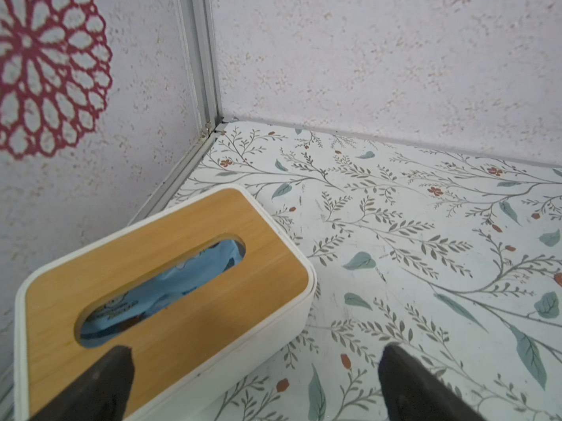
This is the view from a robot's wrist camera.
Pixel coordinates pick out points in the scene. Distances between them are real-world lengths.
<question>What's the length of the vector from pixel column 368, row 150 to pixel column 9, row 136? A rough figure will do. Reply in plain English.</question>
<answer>Straight line: 39 centimeters.</answer>
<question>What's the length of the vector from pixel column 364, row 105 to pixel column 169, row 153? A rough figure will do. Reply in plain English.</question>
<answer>Straight line: 31 centimeters.</answer>
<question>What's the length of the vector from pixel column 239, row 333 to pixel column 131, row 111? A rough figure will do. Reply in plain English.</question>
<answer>Straight line: 30 centimeters.</answer>
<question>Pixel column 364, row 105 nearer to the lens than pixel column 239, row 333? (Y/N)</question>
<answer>N</answer>
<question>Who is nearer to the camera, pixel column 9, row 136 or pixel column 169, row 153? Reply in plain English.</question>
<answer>I'd say pixel column 9, row 136.</answer>
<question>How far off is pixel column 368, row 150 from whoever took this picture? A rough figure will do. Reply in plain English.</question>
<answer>It's about 39 centimeters away.</answer>
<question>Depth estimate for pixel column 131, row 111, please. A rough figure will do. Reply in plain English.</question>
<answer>I'd say 32 centimeters.</answer>
